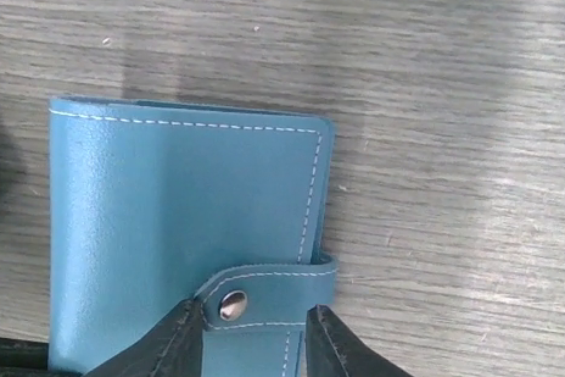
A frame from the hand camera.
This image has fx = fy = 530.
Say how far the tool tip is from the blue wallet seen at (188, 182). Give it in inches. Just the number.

1.7

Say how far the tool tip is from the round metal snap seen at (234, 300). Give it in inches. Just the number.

0.3

